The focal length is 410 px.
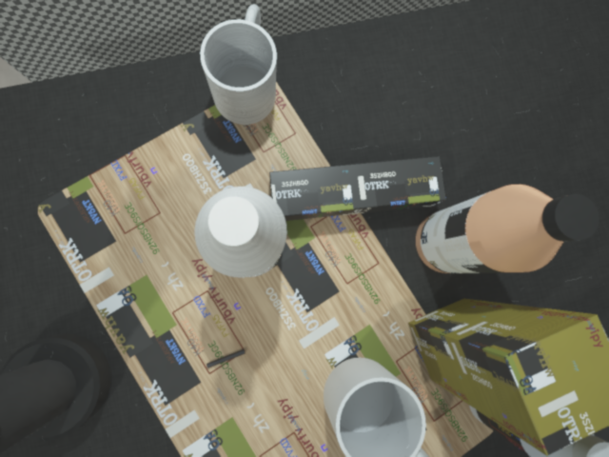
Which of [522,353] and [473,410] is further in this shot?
[473,410]

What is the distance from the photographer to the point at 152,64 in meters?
0.457

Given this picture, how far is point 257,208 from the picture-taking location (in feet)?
0.914

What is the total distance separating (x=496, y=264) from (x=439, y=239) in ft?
0.256

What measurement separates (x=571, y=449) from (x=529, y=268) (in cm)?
14.0

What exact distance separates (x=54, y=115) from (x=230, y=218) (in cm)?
32.1

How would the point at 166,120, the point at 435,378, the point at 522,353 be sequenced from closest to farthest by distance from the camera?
the point at 522,353 → the point at 435,378 → the point at 166,120

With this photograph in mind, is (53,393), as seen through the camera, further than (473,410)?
No

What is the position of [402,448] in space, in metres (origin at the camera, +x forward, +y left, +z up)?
(0.363, -0.088, -0.196)

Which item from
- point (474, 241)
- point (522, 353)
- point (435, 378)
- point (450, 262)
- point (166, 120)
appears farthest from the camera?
point (166, 120)

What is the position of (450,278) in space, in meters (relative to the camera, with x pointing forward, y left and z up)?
(0.456, -0.163, -0.056)

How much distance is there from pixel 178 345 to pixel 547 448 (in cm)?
33.1

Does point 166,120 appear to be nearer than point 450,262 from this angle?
No

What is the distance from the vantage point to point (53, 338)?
387 millimetres

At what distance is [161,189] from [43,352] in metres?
0.191

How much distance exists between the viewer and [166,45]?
29.96 inches

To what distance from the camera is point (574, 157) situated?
484mm

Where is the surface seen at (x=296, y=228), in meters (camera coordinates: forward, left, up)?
(0.448, 0.009, -0.001)

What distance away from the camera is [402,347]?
442mm

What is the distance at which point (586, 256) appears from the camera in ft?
1.546

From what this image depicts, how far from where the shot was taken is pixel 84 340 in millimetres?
406

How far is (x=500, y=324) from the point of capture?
32.2 cm

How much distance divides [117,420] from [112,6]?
59.1 cm
